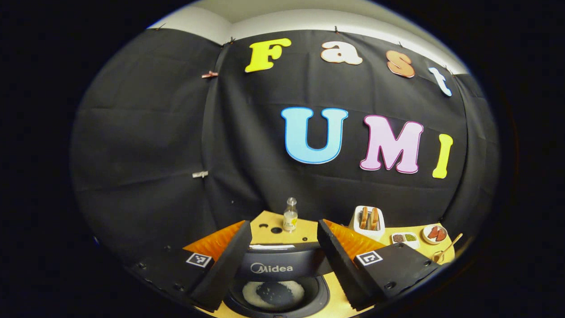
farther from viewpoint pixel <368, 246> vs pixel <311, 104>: pixel <311, 104>
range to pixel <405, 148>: 52.1 centimeters
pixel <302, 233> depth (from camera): 57.6 centimeters
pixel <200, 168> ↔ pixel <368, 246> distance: 93.1 centimeters
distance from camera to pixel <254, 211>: 81.2 centimeters
